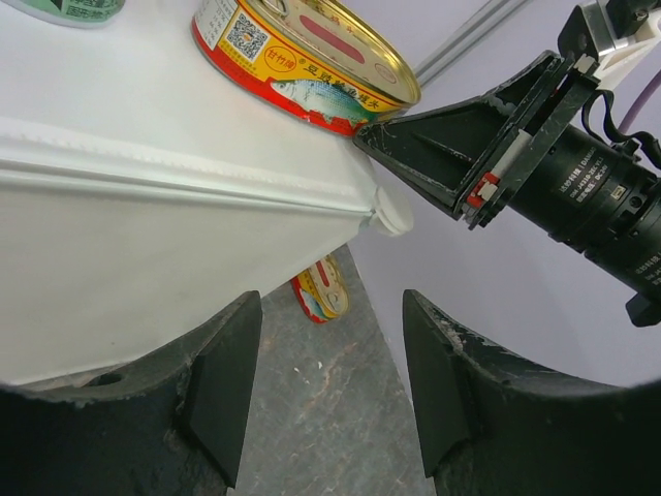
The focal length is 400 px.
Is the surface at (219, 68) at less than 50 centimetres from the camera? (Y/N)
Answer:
Y.
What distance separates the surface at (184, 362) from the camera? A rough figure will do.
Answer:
About 8 centimetres.
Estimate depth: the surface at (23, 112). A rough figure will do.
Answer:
About 13 centimetres.
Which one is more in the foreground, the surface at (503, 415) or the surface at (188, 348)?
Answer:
The surface at (503, 415).
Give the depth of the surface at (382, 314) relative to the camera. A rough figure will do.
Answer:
About 77 centimetres.
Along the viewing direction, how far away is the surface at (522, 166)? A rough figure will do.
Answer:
About 21 centimetres.
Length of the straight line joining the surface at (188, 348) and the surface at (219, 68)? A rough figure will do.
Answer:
About 17 centimetres.
